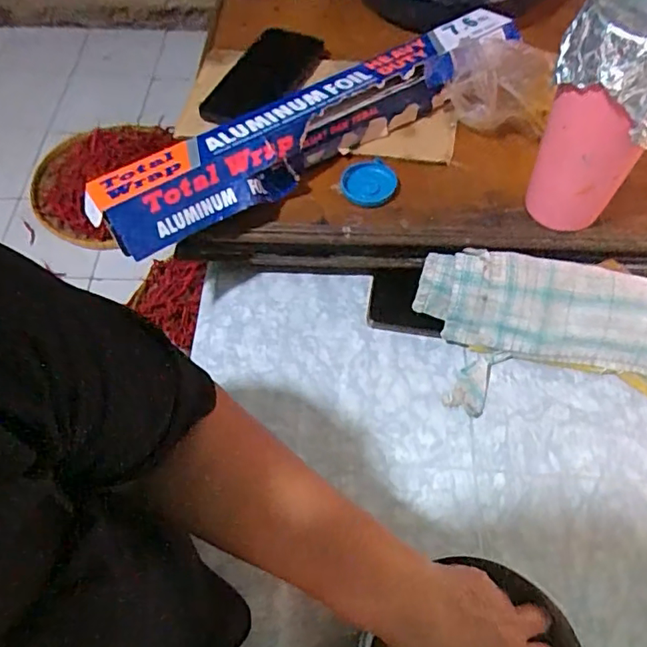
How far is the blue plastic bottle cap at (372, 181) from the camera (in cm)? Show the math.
Endpoints: (339, 184), (398, 184)
True size ≈ 6.0 cm
Apparent size = 398 - 339 = 59 px
Focal length ≈ 540 px
Depth = focal length · true size / apparent size = 540 · 6.0 / 59 = 54.9 cm
